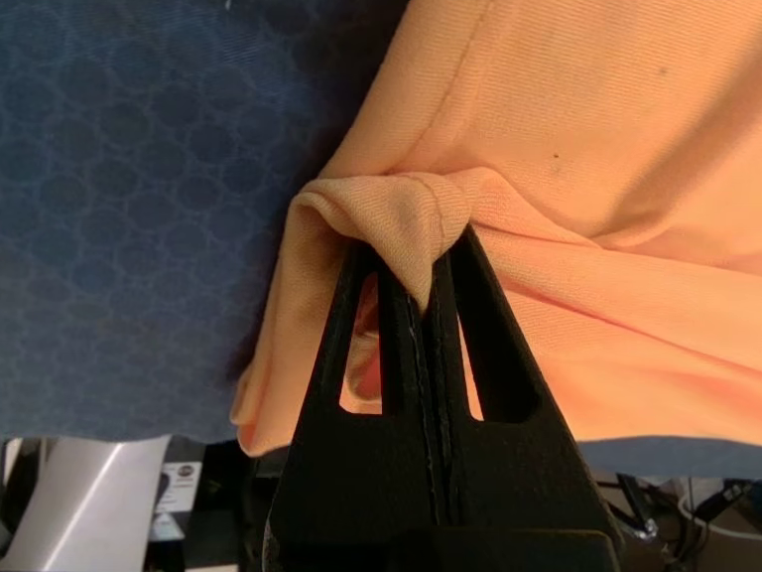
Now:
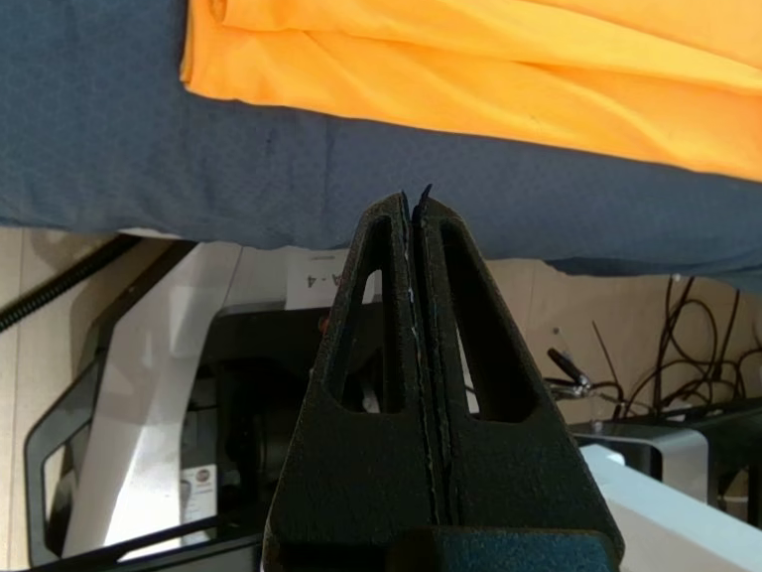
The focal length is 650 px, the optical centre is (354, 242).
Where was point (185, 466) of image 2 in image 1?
[167, 461]
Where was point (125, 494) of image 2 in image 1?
[93, 493]
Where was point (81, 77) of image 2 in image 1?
[29, 378]
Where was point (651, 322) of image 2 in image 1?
hidden
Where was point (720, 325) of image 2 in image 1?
out of view
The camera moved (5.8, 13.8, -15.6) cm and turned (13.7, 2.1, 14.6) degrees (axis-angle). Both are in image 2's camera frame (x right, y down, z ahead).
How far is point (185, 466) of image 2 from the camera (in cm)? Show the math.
Match in image 1: (167, 461)
Lens distortion: small
Without the rotation = (167, 461) rotated by (-13.7, -2.1, -14.6) degrees = (207, 707)
Disparity in y = 707 - 466 = 241 px
Pixels from centre = 707 - 242 = 465 px
Depth = (focal length * move down - pixels from centre * move ahead) / disparity = (650 * 13.8 - 465 * (-15.6)) / 241 = (8970 - (-7254)) / 241 = 16224 / 241 = 67.3 cm
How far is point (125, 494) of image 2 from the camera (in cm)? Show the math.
Match in image 1: (93, 493)
Lens distortion: small
Without the rotation = (93, 493) rotated by (-13.7, -2.1, -14.6) degrees = (129, 774)
Disparity in y = 774 - 494 = 280 px
Pixels from centre = 774 - 242 = 532 px
Depth = (focal length * move down - pixels from centre * move ahead) / disparity = (650 * 13.8 - 532 * (-15.6)) / 280 = (8970 - (-8299.2)) / 280 = 17269.2 / 280 = 61.7 cm
